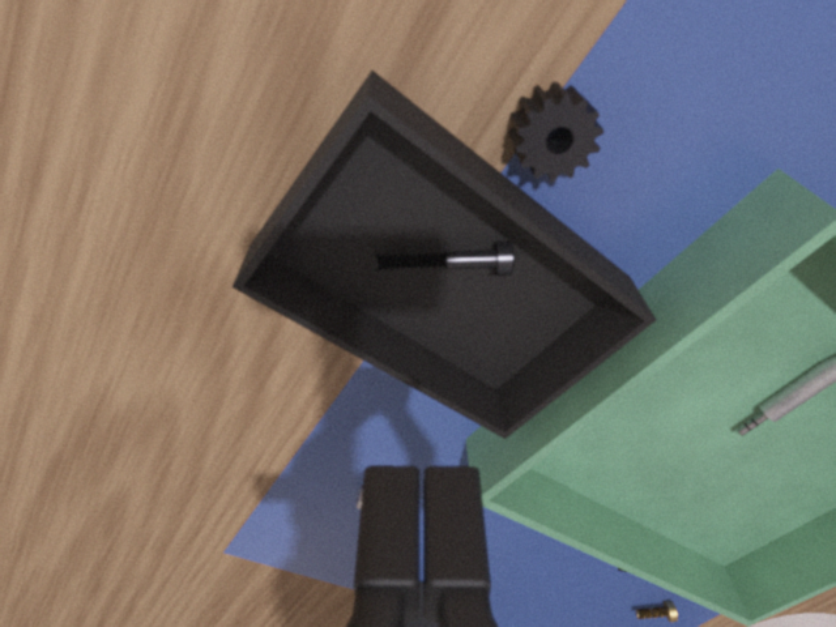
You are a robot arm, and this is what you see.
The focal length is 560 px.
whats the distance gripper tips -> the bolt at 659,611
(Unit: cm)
30.5
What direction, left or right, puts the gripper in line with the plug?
right
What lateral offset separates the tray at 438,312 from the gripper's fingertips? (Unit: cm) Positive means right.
0.6
